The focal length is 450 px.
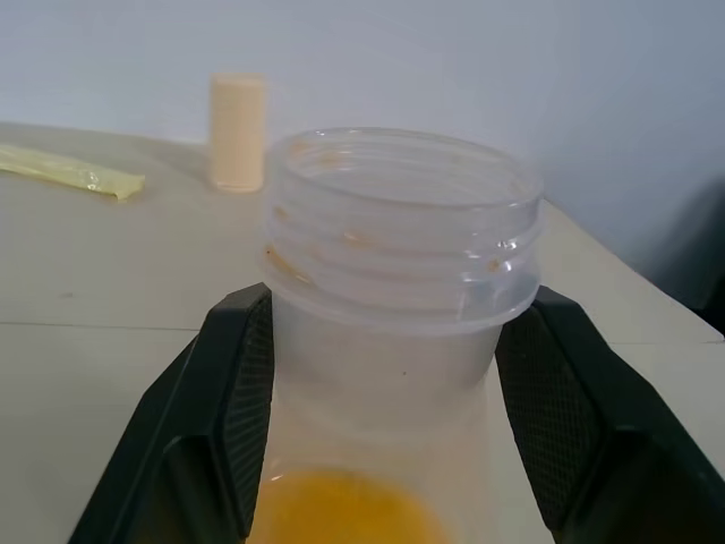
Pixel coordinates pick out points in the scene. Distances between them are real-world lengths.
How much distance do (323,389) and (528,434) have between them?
3.6 cm

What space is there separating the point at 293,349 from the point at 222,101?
438 mm

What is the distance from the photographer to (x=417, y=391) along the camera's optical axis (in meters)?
0.080

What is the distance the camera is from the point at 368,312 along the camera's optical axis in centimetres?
7.3

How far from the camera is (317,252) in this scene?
0.079 m

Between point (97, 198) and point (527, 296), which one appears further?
point (97, 198)

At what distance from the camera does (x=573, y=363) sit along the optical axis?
0.211ft

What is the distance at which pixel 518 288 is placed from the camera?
3.10 inches

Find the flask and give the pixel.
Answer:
(402, 261)

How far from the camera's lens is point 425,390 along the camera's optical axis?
0.080m

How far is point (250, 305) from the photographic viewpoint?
0.245 ft

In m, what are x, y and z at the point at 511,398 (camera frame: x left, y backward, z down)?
(-0.028, -0.080, 0.023)

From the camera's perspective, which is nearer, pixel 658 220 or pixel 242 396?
pixel 242 396

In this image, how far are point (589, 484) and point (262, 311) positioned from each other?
5.6 centimetres

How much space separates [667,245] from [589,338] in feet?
3.105

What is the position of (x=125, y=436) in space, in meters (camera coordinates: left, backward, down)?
(0.031, -0.059, 0.022)

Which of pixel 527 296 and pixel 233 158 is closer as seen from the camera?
pixel 527 296

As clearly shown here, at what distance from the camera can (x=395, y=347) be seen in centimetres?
7.3
